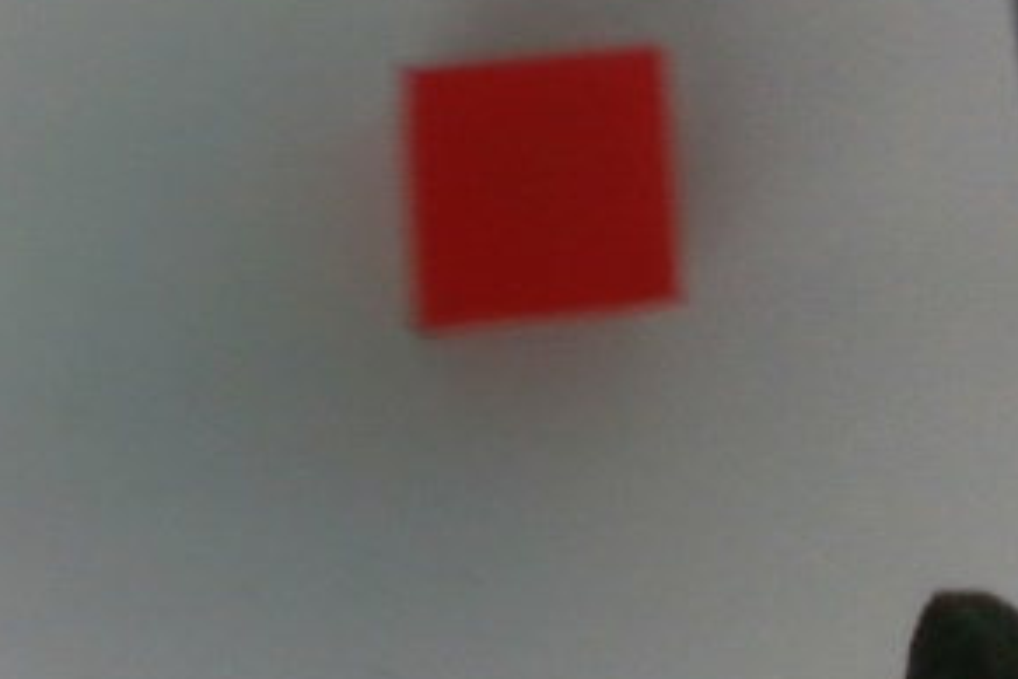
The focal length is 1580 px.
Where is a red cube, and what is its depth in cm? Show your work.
Position in the image: (540, 155)
Edges: (412, 197), (673, 179)
Size in the image = √((673 - 412)² + (197 - 179)²) = 262 px
True size ≈ 4.9 cm
Depth = focal length · true size / size in the image = 1580 · 4.9 / 262 = 29.5 cm
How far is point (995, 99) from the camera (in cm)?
34.3
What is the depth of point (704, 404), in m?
0.344
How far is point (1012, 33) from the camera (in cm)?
34.4
